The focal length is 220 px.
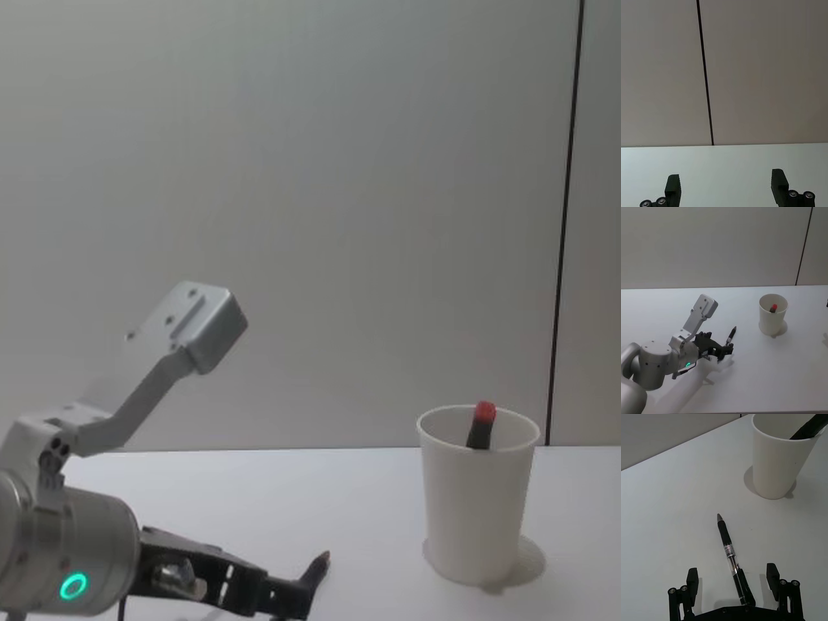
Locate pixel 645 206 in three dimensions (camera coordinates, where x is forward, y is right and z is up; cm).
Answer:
(13.6, -5.0, -6.5)

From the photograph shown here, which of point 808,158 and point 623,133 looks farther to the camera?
point 623,133

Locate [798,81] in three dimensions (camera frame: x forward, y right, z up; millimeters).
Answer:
(410, 135, 39)

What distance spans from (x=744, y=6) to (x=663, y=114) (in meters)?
0.25

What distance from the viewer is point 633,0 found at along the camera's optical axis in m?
0.36

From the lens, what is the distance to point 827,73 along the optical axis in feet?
1.31

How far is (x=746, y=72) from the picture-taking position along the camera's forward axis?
0.41 m

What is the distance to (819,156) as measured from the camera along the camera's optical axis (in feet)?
1.44

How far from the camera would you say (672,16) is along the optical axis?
1.206 feet

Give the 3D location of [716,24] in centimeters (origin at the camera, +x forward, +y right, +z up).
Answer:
(37.1, -1.4, 12.9)

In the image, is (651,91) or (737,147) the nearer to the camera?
(651,91)

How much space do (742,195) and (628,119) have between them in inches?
11.00

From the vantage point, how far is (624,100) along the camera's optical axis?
44.4 cm

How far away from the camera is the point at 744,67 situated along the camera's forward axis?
0.40 metres

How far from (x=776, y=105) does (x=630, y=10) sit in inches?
12.04

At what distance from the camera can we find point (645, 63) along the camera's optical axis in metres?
0.41

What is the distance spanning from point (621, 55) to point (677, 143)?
0.695ft

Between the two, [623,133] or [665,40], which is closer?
[665,40]

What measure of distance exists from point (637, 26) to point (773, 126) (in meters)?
0.32

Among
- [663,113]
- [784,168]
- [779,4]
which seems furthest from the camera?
[663,113]

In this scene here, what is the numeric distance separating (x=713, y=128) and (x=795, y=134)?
171mm

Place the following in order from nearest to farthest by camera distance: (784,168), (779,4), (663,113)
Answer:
(779,4), (784,168), (663,113)

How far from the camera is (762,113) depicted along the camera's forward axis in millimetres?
445
